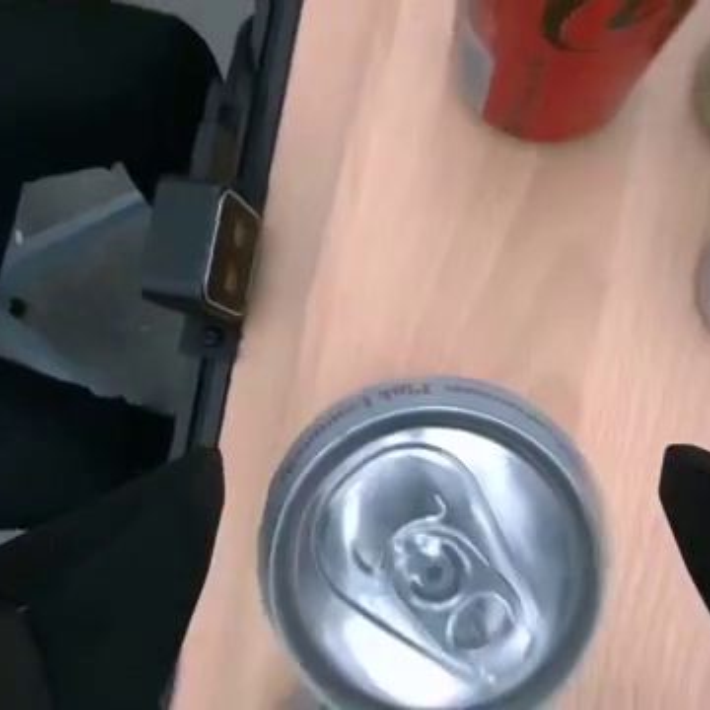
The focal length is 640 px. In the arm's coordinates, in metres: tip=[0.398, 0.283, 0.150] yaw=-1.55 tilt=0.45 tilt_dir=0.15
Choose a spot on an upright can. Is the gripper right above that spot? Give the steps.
Upright can: at (432, 563)
Where the gripper would land: (450, 467)
Gap right in the picture ≈ -0.002 m
Gap up in the picture ≈ -0.014 m
Picture right, in the arm's axes = (cos(yaw), sin(yaw)) = (cos(-1.55), sin(-1.55)) = (0.021, -1.000)
Picture up, in the arm's axes = (-sin(yaw), cos(yaw)) = (1.000, 0.021)
Move = gap right × picture right + gap up × picture up = -0.002 × (0.021, -1.000) + (-0.014) × (1.000, 0.021) = (-0.014, 0.002) m
Goal = tip + move = (0.398, 0.283) + (-0.014, 0.002) = (0.384, 0.285) m
Length of the move = √((-0.014)² + 0.002²) = 0.014 m
Lined up (within 0.02 m)? 0.014 < 0.02, so yes
